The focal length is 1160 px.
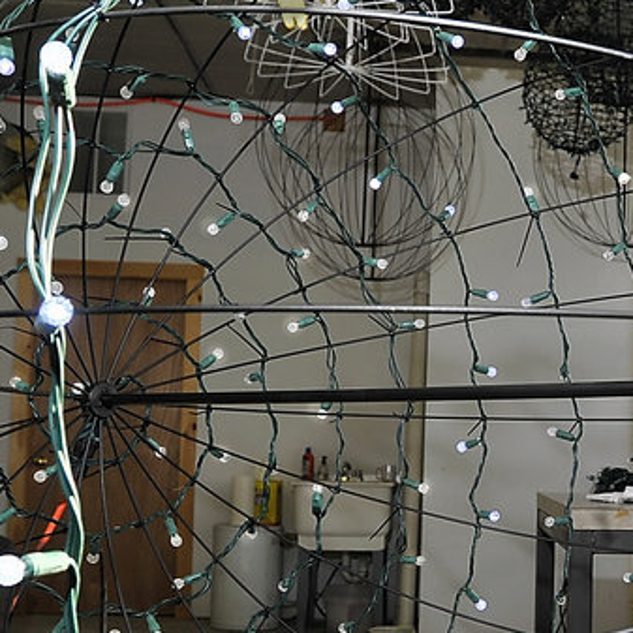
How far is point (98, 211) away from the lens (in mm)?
6274

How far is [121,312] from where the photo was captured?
2.51 feet

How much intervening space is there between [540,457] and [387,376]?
146 cm

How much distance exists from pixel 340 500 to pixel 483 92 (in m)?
2.02

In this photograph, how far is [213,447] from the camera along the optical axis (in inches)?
46.1

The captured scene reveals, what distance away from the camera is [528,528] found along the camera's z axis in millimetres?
4892

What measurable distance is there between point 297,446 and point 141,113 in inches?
74.3

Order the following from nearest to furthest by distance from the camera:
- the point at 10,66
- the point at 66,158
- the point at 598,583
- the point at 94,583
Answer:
1. the point at 66,158
2. the point at 10,66
3. the point at 598,583
4. the point at 94,583

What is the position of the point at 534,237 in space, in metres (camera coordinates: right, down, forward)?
(0.97, -0.35, 5.11)

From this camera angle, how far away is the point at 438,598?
5.28 m

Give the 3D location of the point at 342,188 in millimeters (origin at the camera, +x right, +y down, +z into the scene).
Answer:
(128, -569, 5329)

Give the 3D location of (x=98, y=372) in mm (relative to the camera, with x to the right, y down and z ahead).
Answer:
(-178, 49, 995)

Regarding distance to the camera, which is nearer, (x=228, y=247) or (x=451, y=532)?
(x=451, y=532)

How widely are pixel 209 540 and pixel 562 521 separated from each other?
3995mm

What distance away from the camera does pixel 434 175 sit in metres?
5.24

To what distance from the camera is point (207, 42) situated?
5.41 meters

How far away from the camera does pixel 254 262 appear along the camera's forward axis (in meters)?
6.08

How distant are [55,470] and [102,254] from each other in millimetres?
6309

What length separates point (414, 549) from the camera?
561cm

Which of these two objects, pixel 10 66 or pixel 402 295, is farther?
pixel 402 295

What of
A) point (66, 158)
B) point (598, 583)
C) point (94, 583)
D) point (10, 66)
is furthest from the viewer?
point (94, 583)

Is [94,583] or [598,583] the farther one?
[94,583]

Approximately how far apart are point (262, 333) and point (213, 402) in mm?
5198
